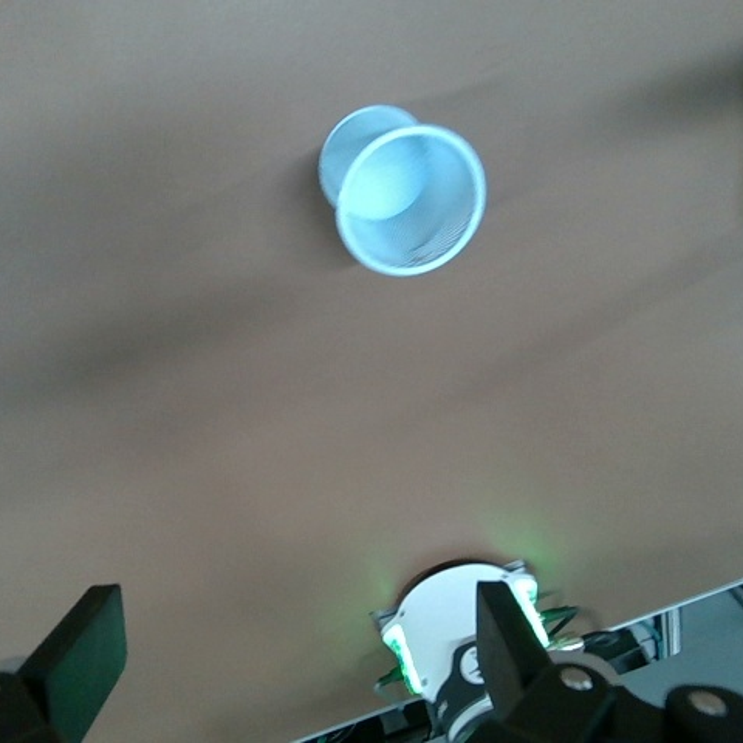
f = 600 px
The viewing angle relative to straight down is 33 degrees.
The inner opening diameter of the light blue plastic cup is 81 mm.
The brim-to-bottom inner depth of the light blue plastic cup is 90 mm.
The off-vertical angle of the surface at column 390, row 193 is 86 degrees.
